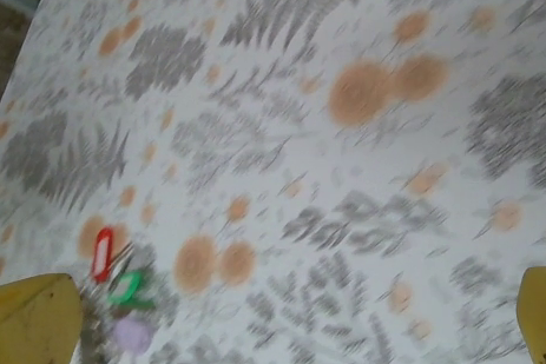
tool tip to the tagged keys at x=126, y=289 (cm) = 31.1
